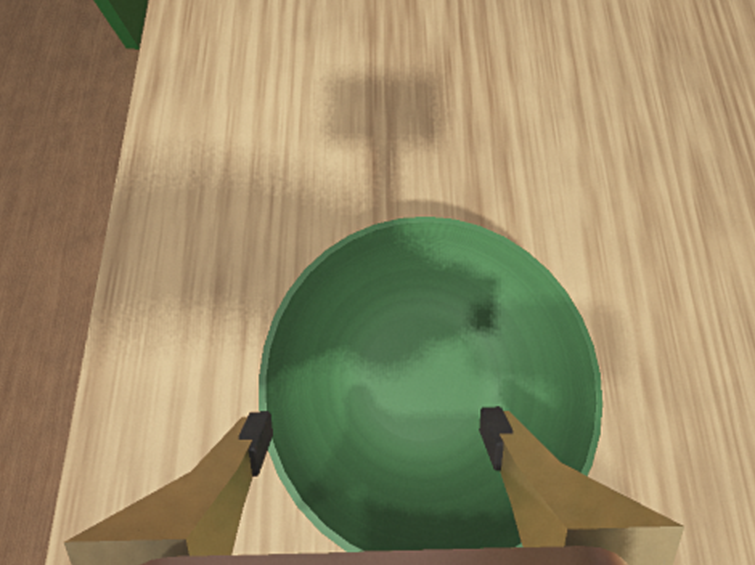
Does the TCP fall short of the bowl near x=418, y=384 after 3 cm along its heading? Yes
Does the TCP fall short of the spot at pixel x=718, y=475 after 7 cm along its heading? No
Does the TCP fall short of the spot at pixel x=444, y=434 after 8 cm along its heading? No
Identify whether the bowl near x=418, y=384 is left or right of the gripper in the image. Right
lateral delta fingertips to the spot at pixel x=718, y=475 Right: 0.180 m
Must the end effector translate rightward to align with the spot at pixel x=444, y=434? Yes
